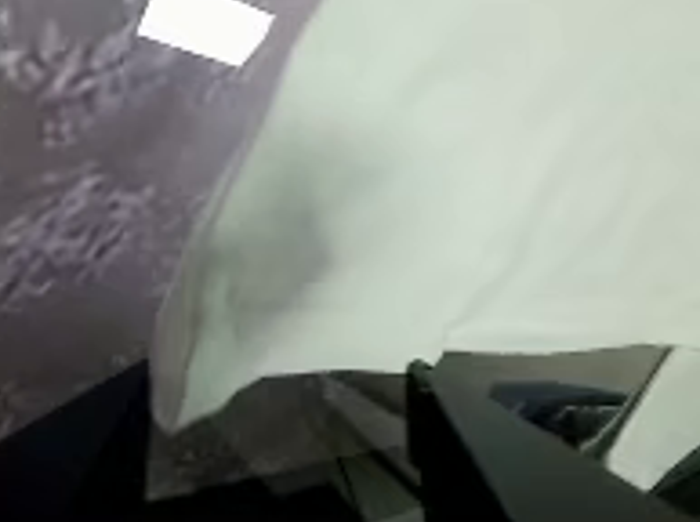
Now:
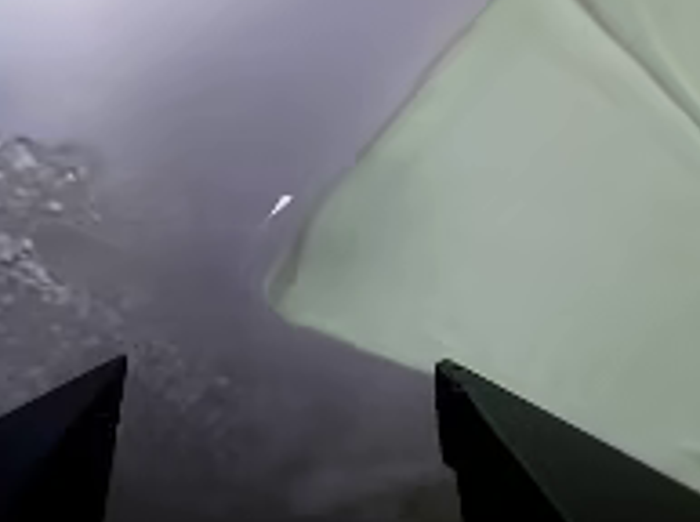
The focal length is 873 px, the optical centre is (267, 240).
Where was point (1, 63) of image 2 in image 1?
out of view
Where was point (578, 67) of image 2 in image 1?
out of view
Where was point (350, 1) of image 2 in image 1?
out of view
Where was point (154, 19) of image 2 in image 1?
out of view
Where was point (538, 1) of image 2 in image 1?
out of view
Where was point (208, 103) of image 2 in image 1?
out of view
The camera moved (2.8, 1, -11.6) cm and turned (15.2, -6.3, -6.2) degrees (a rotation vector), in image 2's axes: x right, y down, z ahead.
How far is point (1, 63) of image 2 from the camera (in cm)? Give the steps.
In image 1: out of view, so can't triangulate
Estimated depth ≈ 22.4 cm
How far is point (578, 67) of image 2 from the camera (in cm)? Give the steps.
In image 1: out of view, so can't triangulate
Estimated depth ≈ 35.2 cm
